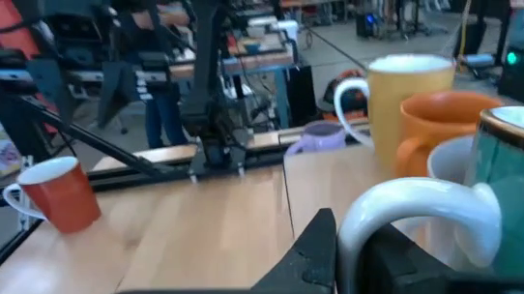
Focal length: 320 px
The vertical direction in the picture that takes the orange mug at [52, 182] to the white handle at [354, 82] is up.
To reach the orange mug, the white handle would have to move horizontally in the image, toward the left.
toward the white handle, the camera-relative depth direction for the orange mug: closer
